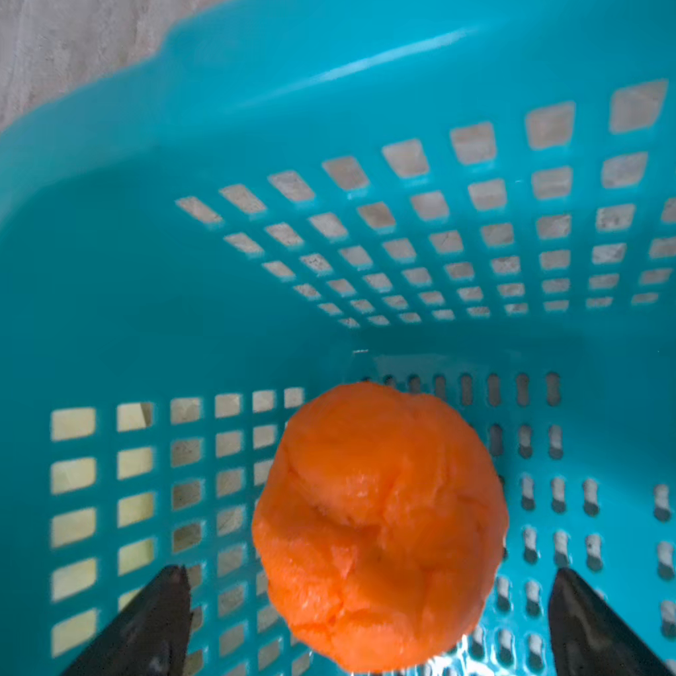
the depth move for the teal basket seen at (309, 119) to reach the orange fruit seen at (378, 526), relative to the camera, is farther
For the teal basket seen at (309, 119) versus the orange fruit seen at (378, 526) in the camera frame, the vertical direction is up.
